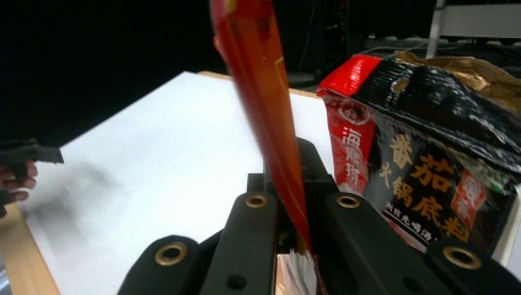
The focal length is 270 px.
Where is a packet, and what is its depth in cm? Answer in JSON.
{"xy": [425, 143], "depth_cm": 15.6}
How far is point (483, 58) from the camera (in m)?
1.570
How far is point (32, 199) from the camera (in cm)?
49.6
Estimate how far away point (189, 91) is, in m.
0.695
